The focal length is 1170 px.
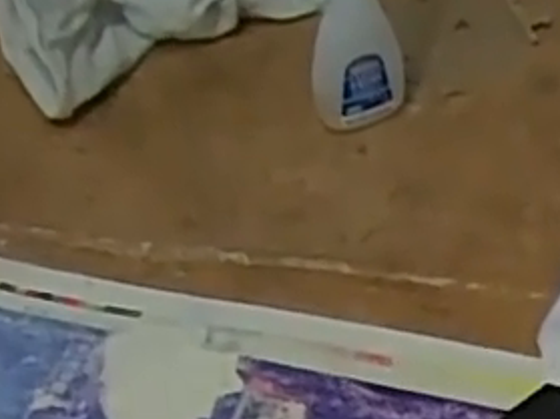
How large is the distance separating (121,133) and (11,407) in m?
0.138

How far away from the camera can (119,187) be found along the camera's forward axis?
0.432m

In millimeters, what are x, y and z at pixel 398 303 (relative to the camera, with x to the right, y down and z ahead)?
(37, 30, 375)

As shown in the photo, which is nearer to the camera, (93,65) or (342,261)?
(342,261)

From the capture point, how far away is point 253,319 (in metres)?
0.374

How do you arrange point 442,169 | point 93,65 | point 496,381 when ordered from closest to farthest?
point 496,381
point 442,169
point 93,65

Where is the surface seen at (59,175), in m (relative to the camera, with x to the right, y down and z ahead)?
(-0.083, -0.013, 0.439)

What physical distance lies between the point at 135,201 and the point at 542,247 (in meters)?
0.144

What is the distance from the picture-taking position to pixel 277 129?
455mm

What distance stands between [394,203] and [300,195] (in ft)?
0.111

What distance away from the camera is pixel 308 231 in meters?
0.406

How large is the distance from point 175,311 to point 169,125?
0.106m

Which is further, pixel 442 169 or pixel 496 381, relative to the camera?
pixel 442 169

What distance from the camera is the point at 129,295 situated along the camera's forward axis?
1.278 ft

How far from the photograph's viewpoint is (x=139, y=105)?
18.66 inches

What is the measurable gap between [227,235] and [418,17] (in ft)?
0.512

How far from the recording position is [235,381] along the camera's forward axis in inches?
14.02

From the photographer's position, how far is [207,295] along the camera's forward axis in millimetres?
386

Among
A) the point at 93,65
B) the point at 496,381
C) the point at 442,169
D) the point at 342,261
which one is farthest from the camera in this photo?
the point at 93,65

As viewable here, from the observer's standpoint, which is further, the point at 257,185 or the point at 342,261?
the point at 257,185

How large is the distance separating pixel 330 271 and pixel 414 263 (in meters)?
0.028

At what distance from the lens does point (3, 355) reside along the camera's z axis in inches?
14.72

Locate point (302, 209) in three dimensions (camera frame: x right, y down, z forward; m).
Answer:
(0.008, 0.000, 0.416)
